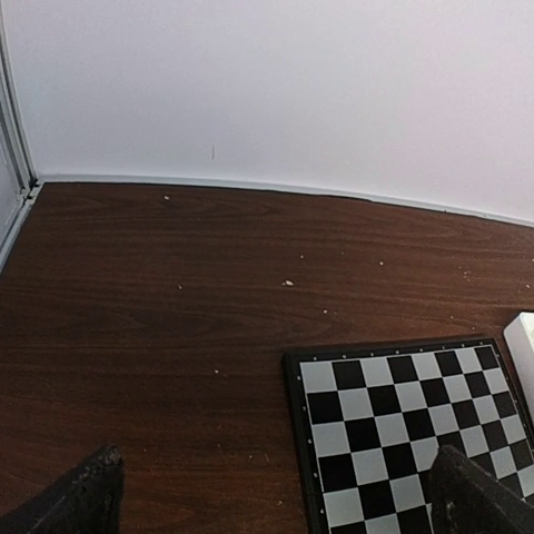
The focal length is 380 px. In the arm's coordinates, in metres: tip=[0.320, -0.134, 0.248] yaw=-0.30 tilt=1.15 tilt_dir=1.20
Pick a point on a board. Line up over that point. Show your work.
Board: at (374, 411)
Going straight down, the gripper lands at: (229, 523)
Gap right in the image ≈ 0.131 m
Gap up in the image ≈ 0.108 m
Image right, in the arm's axes = (cos(yaw), sin(yaw)) = (cos(-0.30), sin(-0.30)) = (0.955, -0.296)
Image up, in the arm's axes = (-sin(yaw), cos(yaw)) = (0.296, 0.955)
Move = gap right × image right + gap up × image up = 0.131 × (0.955, -0.296) + 0.108 × (0.296, 0.955) = (0.157, 0.064) m
Goal = tip + move = (0.320, -0.134) + (0.157, 0.064) = (0.477, -0.070) m
Length of the move = √(0.157² + 0.064²) = 0.170 m
Lined up to begin with (within 0.02 m)? 0.170 ≥ 0.02, so no
